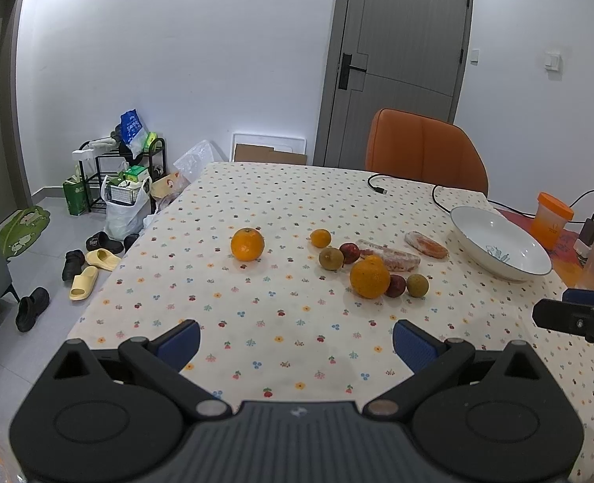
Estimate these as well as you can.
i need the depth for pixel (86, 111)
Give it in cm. Estimated at 157.9 cm.
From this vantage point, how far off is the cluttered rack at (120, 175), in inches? The depth is 60.2 in.
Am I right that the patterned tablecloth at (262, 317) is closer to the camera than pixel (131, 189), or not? yes
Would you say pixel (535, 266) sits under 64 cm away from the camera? yes
